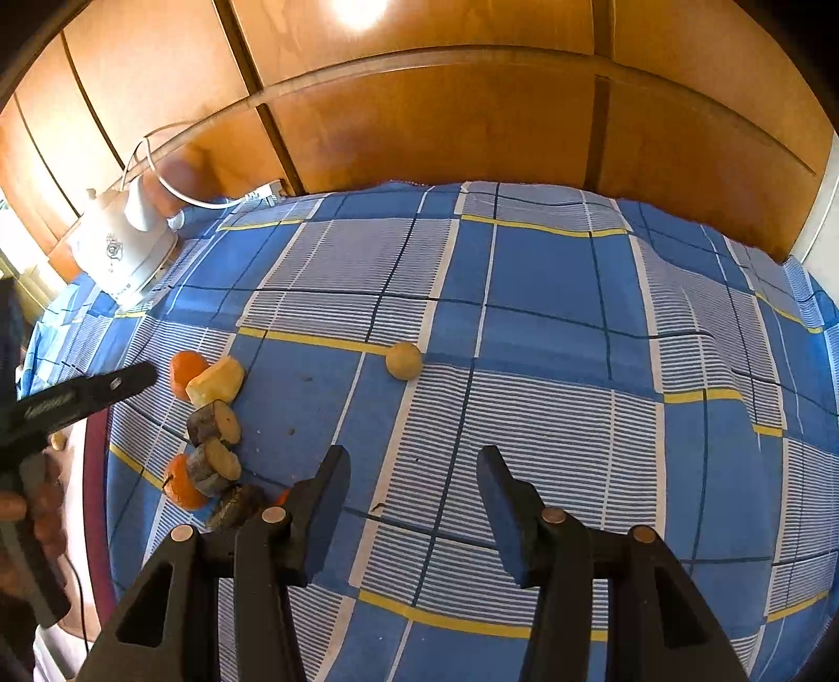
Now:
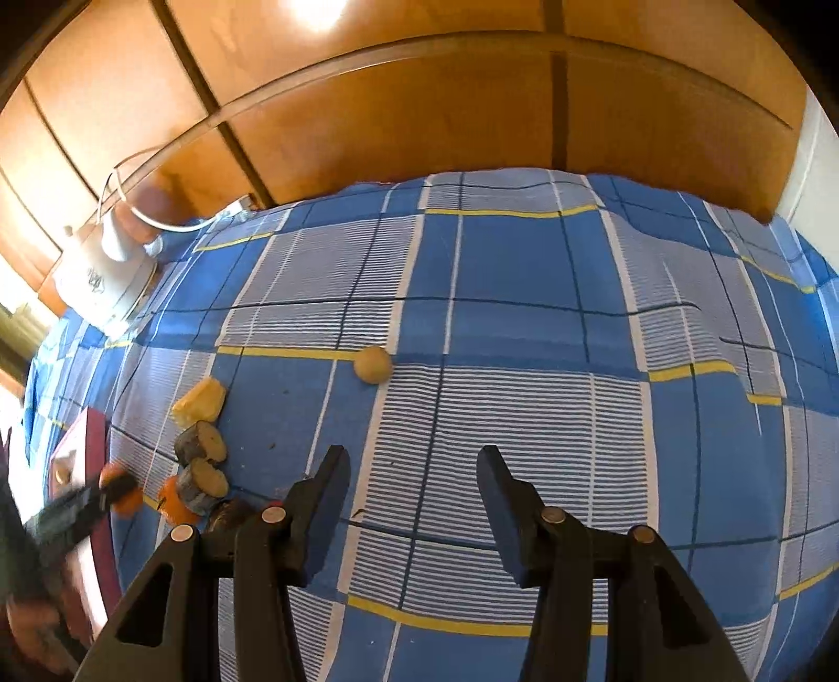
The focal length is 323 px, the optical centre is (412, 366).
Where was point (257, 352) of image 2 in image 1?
[281, 336]
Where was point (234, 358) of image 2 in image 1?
[256, 340]
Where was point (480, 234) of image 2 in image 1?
[513, 245]
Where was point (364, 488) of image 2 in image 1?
[386, 482]
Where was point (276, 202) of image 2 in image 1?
[306, 191]
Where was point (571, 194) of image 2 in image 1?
[602, 217]
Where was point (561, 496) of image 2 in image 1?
[577, 504]
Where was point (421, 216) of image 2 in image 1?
[456, 221]
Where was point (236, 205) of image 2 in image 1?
[266, 188]
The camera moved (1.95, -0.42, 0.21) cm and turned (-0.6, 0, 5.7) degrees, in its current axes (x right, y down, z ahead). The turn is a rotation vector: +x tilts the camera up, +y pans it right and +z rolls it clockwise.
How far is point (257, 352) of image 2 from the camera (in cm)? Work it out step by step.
Match in image 1: (281, 336)
Lens distortion: too large to triangulate
Estimated depth ≈ 24.7 cm
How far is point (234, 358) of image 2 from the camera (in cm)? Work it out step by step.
Match in image 1: (256, 340)
Lens distortion: too large to triangulate
Estimated depth ≈ 25.0 cm
